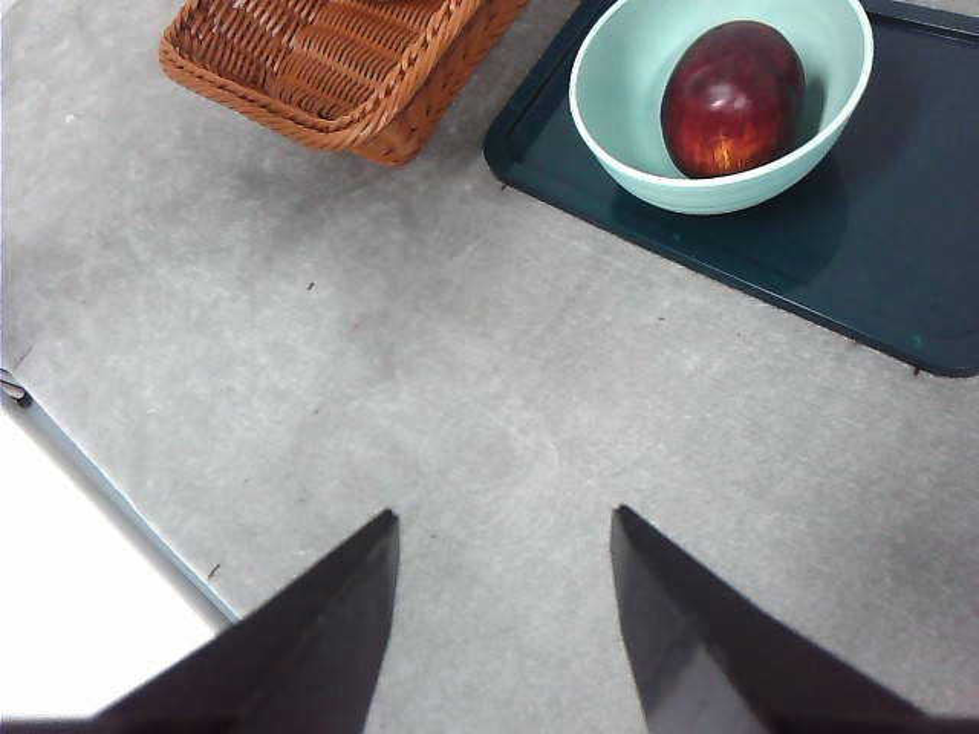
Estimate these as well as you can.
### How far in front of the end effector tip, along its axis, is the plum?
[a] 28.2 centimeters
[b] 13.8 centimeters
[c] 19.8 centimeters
c

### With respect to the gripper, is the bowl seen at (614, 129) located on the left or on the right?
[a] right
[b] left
a

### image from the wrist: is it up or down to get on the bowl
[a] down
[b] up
b

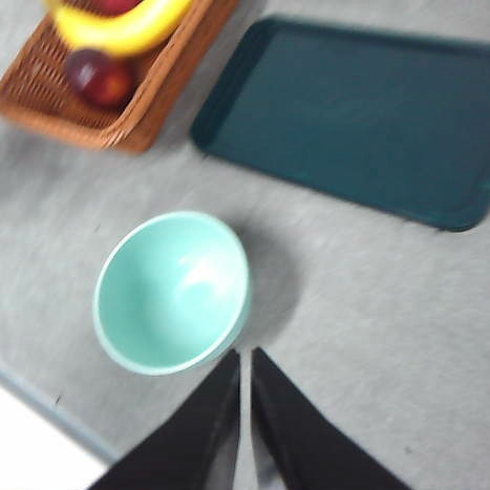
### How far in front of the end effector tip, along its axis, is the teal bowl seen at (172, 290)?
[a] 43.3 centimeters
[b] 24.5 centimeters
b

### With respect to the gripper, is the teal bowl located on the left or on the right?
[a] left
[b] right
a

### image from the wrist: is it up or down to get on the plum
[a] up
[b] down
a

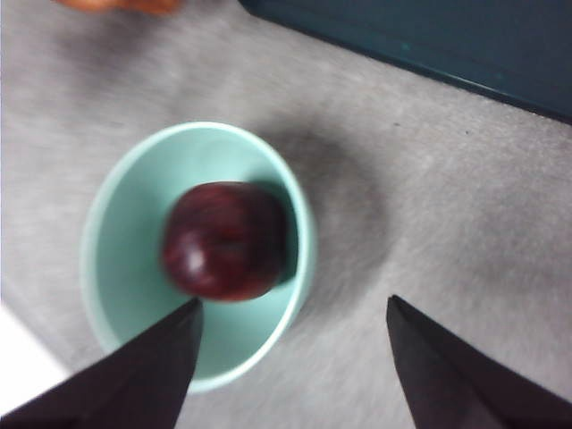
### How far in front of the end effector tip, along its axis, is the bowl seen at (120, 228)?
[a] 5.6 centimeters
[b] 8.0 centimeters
b

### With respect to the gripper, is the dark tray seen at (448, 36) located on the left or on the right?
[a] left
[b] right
b

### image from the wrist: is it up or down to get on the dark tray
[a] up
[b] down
a

